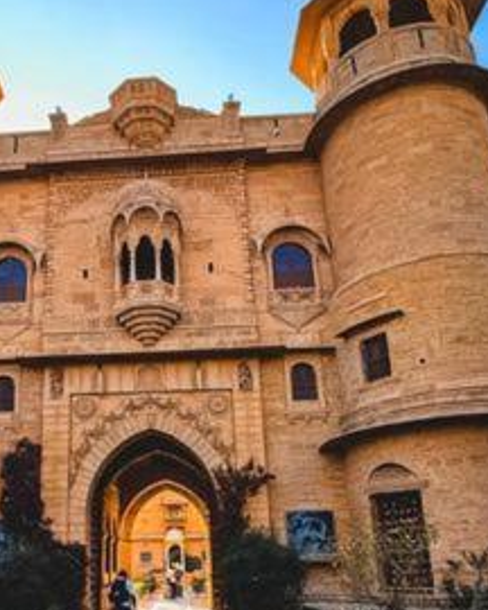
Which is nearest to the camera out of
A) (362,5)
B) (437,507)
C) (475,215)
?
(437,507)

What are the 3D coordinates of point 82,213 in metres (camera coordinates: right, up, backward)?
(-4.77, 2.65, -17.41)

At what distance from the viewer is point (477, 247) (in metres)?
14.8

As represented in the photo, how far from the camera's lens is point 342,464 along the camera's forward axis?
15.1 metres

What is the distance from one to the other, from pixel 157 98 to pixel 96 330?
286 inches

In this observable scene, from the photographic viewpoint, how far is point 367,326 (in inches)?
597

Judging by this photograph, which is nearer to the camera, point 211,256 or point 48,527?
point 48,527

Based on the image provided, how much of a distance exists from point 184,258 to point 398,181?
5696 millimetres

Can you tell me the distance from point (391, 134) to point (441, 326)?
5.17 metres

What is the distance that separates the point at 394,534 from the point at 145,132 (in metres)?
12.7

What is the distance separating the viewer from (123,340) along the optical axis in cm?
1574

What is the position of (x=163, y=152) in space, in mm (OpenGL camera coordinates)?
(-2442, 4389, -17961)

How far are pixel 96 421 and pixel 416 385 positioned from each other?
25.0ft

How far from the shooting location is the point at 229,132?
61.5ft

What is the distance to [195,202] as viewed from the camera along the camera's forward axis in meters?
17.9

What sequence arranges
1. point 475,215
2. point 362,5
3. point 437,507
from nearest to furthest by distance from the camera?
point 437,507, point 475,215, point 362,5

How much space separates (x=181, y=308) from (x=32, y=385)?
448 cm

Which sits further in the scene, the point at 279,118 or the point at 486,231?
the point at 279,118

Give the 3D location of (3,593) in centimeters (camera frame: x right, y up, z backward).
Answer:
(-495, -595, -1135)

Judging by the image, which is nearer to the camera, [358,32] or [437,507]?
[437,507]

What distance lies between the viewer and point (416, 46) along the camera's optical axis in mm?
16980

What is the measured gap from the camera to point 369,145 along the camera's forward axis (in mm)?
16465

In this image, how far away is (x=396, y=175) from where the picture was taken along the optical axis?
51.8 feet
